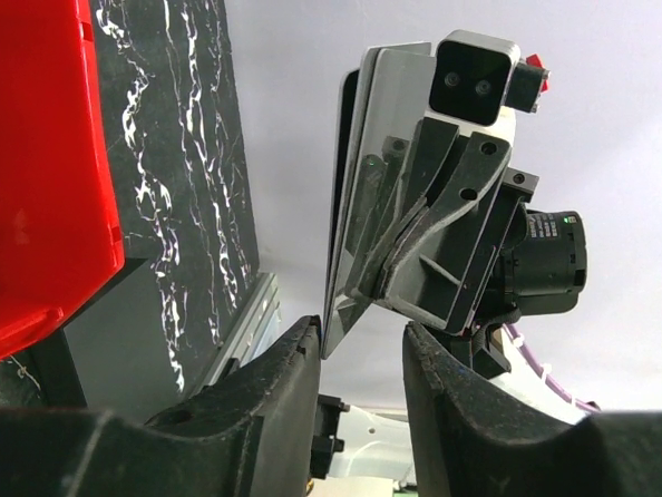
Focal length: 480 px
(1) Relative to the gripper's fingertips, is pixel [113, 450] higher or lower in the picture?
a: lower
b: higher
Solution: a
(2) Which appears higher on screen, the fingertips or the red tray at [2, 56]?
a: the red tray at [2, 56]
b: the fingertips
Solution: a
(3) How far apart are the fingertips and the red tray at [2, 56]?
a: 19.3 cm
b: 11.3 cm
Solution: a
